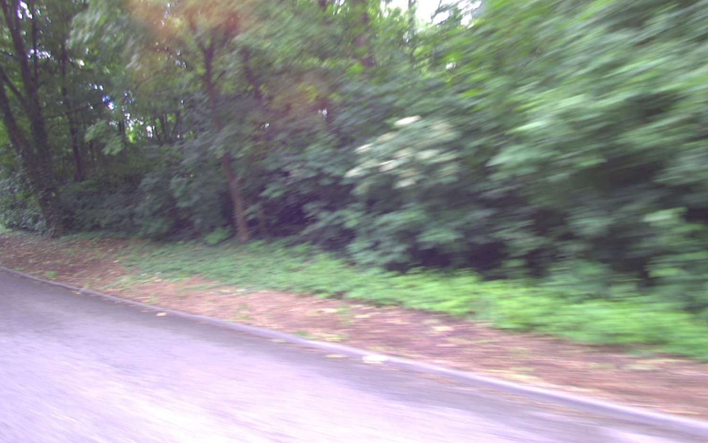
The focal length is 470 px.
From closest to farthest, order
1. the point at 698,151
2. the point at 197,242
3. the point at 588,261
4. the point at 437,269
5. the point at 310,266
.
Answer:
the point at 698,151 < the point at 588,261 < the point at 437,269 < the point at 310,266 < the point at 197,242

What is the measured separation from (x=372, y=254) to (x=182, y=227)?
7.64 meters

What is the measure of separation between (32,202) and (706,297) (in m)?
19.4

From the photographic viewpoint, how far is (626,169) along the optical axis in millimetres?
5440

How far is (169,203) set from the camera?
12.4 meters

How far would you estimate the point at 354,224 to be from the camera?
24.9 feet

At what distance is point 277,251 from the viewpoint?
905 cm

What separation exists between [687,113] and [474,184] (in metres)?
2.39

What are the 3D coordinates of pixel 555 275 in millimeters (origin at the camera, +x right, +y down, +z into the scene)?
(2324, 605, 5752)

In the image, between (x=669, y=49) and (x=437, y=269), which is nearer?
(x=669, y=49)

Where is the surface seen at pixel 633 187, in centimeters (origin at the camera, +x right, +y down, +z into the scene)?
(282, -35, 505)

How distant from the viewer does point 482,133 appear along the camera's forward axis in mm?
6355

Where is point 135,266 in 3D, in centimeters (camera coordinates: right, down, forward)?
(-460, 92, 963)

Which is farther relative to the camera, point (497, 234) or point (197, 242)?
point (197, 242)

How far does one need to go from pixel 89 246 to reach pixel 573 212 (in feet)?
39.0

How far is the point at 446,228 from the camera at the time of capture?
615 cm

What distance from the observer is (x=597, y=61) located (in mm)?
5295

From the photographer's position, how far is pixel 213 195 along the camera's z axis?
9822 millimetres

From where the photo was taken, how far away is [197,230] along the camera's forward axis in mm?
11546

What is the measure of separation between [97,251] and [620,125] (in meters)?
11.9

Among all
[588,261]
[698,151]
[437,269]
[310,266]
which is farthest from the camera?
[310,266]

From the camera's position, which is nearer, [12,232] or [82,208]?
[82,208]

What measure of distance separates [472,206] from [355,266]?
80.9 inches
